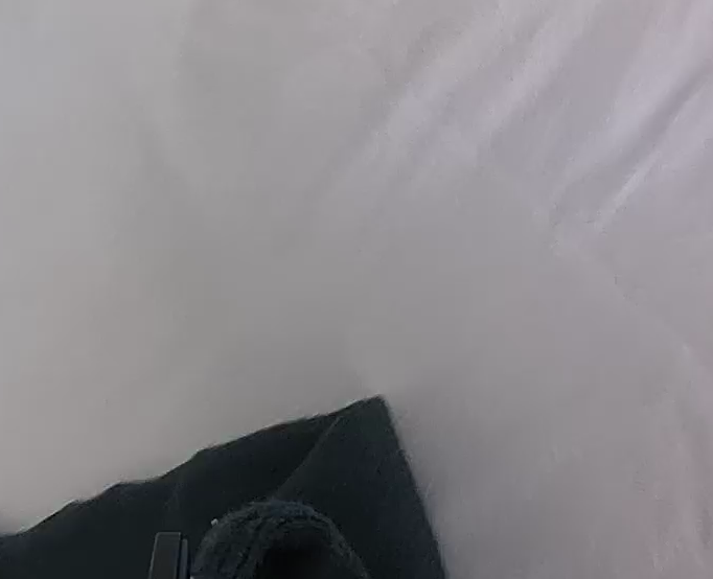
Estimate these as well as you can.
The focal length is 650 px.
[request] Is point 299,340 or point 432,493 the nearer one? Answer in a sentence.
[reply] It looks like point 432,493 is nearer.
[request] Depth-wise, how much farther is point 13,113 than point 345,272 in cm? Answer in a sentence.
[reply] My estimate is 26.3cm.
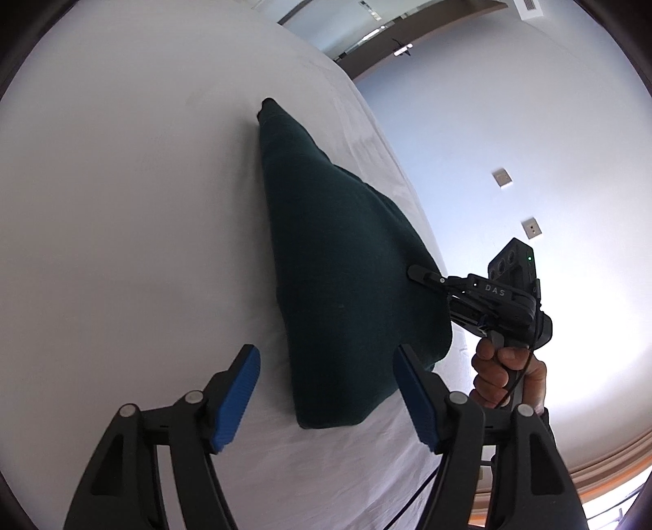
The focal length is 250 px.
[request] Is point 167,374 or point 278,328 the nearer one? Answer in a sentence.
[reply] It looks like point 167,374 is nearer.
